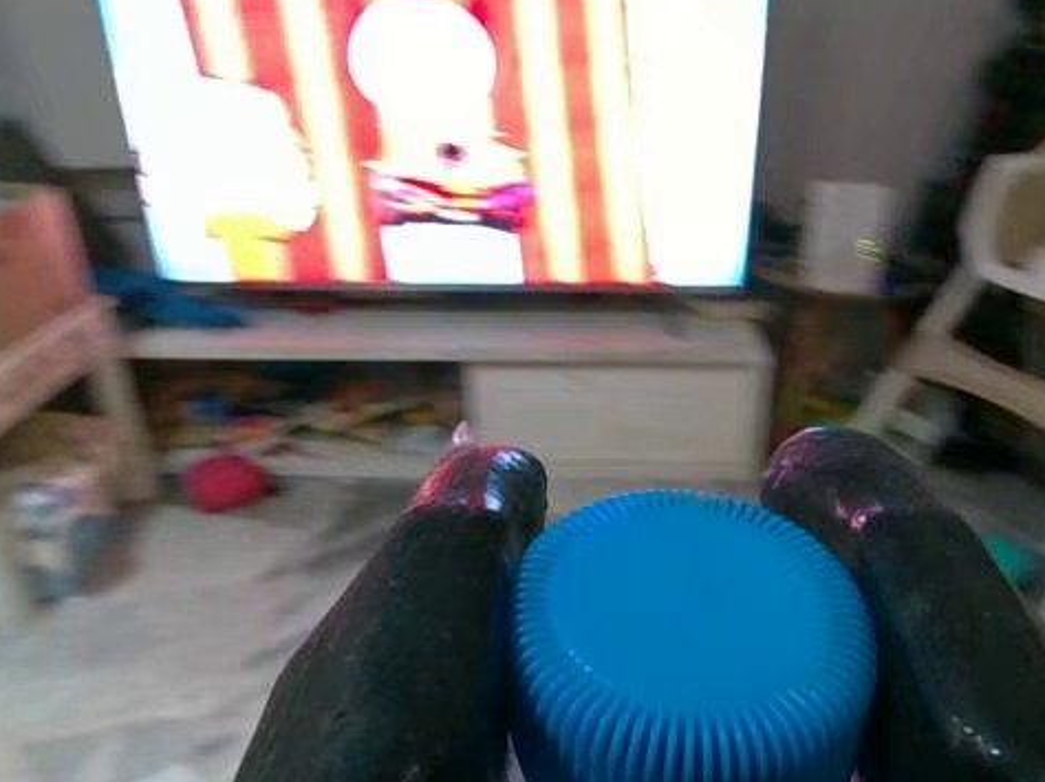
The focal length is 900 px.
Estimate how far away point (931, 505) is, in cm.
7.6
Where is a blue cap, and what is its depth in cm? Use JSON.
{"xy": [697, 657], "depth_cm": 6.5}
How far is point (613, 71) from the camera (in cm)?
153.8
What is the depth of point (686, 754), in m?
0.060
